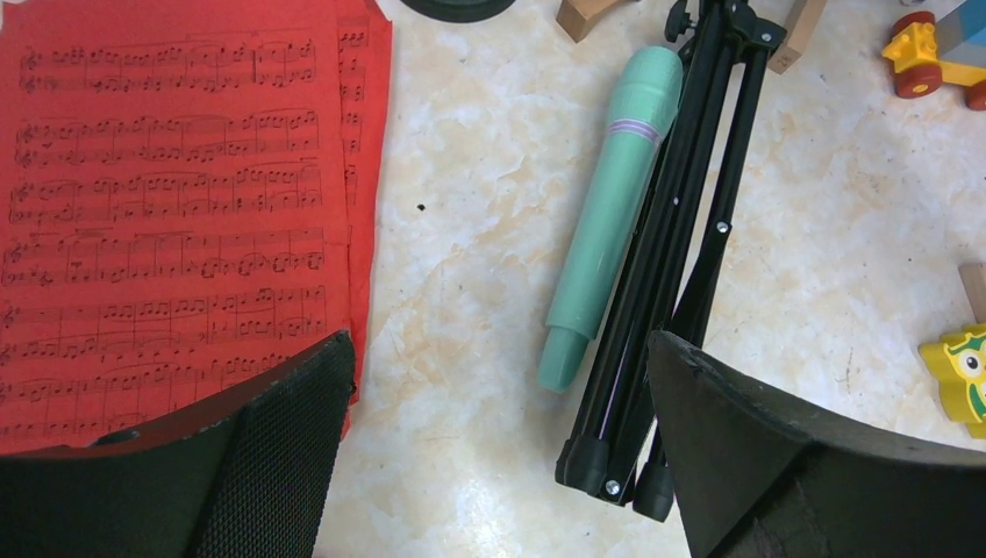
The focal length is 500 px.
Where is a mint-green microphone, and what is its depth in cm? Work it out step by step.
Position in the image: (642, 111)
Opposite edges: (549, 388), (663, 48)
Size in pixels = sqrt((663 - 549)^2 + (388 - 48)^2) = 359 px
Real size: about 23.2 cm
Distance = focal length * real size / size in pixels = 500 * 23.2 / 359 = 32.3 cm
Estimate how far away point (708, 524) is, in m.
0.106
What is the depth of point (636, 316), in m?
0.258
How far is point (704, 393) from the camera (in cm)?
10.8
